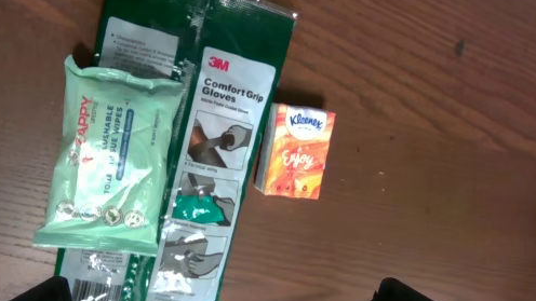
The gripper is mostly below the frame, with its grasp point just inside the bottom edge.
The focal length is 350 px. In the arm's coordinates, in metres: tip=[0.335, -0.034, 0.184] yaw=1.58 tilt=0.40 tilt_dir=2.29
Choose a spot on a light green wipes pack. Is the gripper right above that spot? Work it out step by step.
Light green wipes pack: at (109, 152)
Where the gripper would land: (149, 178)
Offset right in the image: about -0.026 m
Offset up in the image: about 0.019 m
Image right, in the arm's axes = (cos(yaw), sin(yaw)) = (cos(1.58), sin(1.58)) = (-0.009, 1.000)
Image up, in the arm's axes = (-sin(yaw), cos(yaw)) = (-1.000, -0.009)
Move = offset right * image right + offset up * image up = -0.026 * (-0.009, 1.000) + 0.019 * (-1.000, -0.009) = (-0.019, -0.026) m
Target = tip + move = (0.335, -0.034) + (-0.019, -0.026) = (0.316, -0.060) m
Distance to move = sqrt((-0.019)^2 + (-0.026)^2) = 0.032 m
Lined up (within 0.02 m)? 0.032 >= 0.02, so no
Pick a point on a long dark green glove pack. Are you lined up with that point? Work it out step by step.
Long dark green glove pack: at (206, 109)
Where the gripper would land: (149, 178)
Offset right in the image: about 0.044 m
Offset up in the image: about 0.048 m
Image right, in the arm's axes = (cos(yaw), sin(yaw)) = (cos(1.58), sin(1.58)) = (-0.009, 1.000)
Image up, in the arm's axes = (-sin(yaw), cos(yaw)) = (-1.000, -0.009)
Move = offset right * image right + offset up * image up = 0.044 * (-0.009, 1.000) + 0.048 * (-1.000, -0.009) = (-0.048, 0.044) m
Target = tip + move = (0.335, -0.034) + (-0.048, 0.044) = (0.287, 0.010) m
Distance to move = sqrt((-0.048)^2 + 0.044^2) = 0.065 m
Lined up (within 0.02 m)? 0.065 >= 0.02, so no
